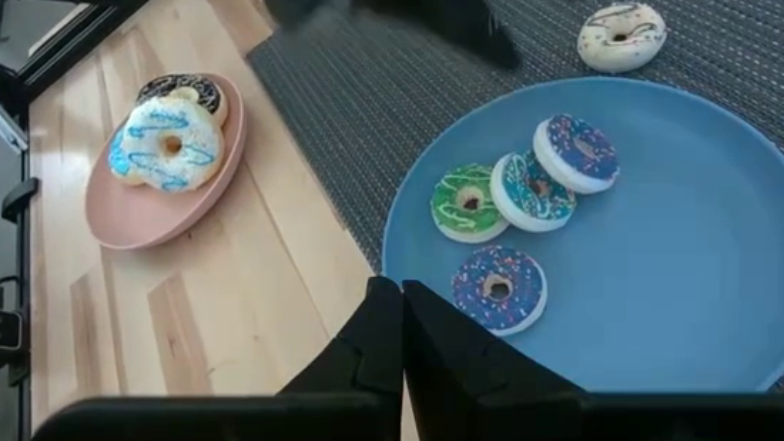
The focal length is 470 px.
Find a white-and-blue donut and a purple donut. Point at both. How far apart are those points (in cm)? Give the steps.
White-and-blue donut: pixel (573, 149), depth ≈ 24.6 cm
Purple donut: pixel (498, 280), depth ≈ 24.8 cm
Offset in the image plane ≈ 8.1 cm
Depth offset = 24.8 − 24.6 = 0.2 cm
Distance = √(offset in the image plane² + depth offset²) = √(8.1² + 0.2²) = 8.1 cm
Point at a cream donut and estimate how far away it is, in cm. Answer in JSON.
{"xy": [625, 30], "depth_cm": 28.1}
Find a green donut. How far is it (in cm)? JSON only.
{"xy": [469, 220], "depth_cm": 26.4}
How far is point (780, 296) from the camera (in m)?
0.199
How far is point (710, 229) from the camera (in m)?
0.226
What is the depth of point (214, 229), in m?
0.395
